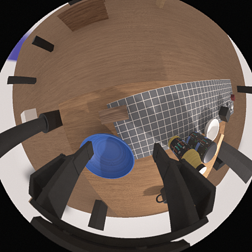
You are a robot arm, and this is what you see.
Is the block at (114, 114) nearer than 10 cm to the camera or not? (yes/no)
no
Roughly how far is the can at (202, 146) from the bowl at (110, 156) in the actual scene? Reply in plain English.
Estimated: 30.4 cm.
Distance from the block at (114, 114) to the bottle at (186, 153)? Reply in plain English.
roughly 21.1 cm
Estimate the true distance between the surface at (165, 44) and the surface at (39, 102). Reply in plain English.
Estimated: 234.6 cm.
